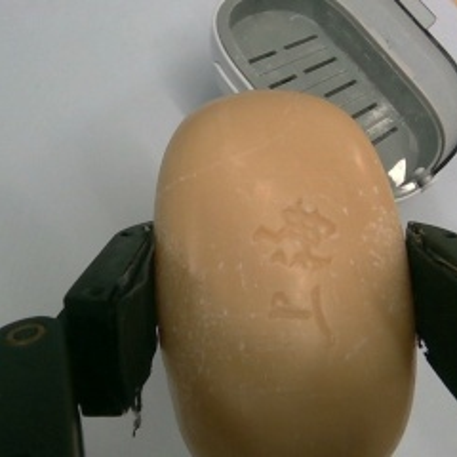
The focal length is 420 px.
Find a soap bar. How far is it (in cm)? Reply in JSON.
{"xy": [284, 299], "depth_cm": 7.4}
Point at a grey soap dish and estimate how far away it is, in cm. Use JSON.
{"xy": [351, 52], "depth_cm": 21.8}
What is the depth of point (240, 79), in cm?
17.6
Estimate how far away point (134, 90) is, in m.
0.229
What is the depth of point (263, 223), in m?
0.078
